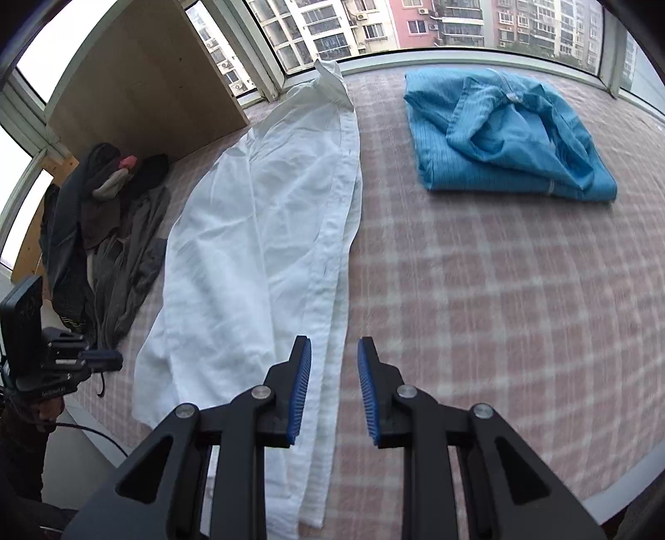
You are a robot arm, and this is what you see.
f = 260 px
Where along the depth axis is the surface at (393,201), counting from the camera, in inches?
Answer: around 10.7 in
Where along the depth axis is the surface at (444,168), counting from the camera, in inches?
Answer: around 9.0 in
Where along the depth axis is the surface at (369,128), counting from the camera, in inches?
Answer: around 13.0 in
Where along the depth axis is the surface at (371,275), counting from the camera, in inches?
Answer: around 9.7 in
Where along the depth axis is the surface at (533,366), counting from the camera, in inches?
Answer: around 6.4 in
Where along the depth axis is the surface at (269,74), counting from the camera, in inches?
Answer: around 16.3 in
